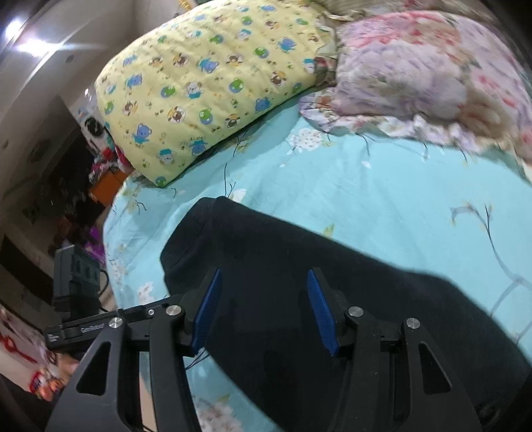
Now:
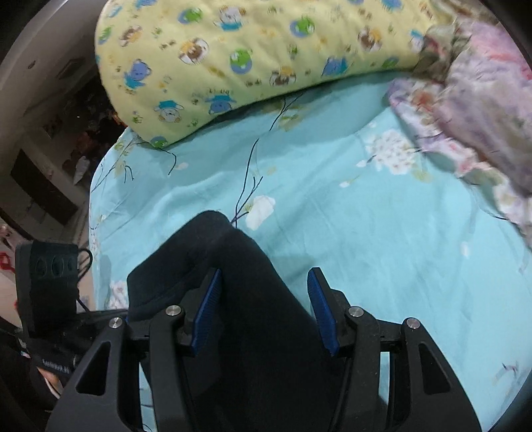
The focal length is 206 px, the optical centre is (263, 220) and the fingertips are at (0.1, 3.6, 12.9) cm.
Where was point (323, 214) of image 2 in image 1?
[274, 184]
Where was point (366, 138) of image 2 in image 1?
[289, 138]
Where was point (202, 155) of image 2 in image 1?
[193, 183]
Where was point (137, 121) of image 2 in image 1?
[145, 166]
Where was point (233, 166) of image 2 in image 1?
[215, 182]
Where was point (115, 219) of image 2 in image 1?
[136, 243]
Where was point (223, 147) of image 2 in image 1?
[205, 175]
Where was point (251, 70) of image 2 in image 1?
[213, 121]
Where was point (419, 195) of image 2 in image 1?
[328, 153]
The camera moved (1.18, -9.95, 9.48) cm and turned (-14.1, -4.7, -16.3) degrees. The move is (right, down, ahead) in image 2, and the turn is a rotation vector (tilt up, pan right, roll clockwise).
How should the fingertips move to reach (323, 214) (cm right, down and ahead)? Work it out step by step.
Same point in image 1: (274, 184)
Lens distortion: small
With the camera's turn undone = (274, 184) rotated by (14.1, 4.7, 16.3) degrees = (311, 136)
Parallax in y = 136 - 214 = -78 px
Pixels from centre = 136 - 220 = -84 px
Depth = (focal length * move down - pixels from centre * move ahead) / parallax = (206 * (-9.95) - (-84) * 9.48) / (-78) = (-2049.7 - (-796.32)) / (-78) = -1253.38 / (-78) = 16.1 cm
Right of the camera ~ 4.8 cm
Down from the camera ~ -0.4 cm
Offset = (right, down, depth) - fingertips = (4.8, -0.4, 16.1) - (0.1, 3.6, 12.9) = (4.7, -4.0, 3.2) cm
Between the fingers? no
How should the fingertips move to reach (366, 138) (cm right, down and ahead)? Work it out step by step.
Same point in image 1: (289, 138)
Lens distortion: too large to triangulate
Depth ~ 16.9 cm
Right of the camera ~ 9.8 cm
Down from the camera ~ -7.9 cm
Offset = (right, down, depth) - fingertips = (9.8, -7.9, 16.9) - (0.1, 3.6, 12.9) = (9.7, -11.5, 4.0) cm
Between the fingers? no
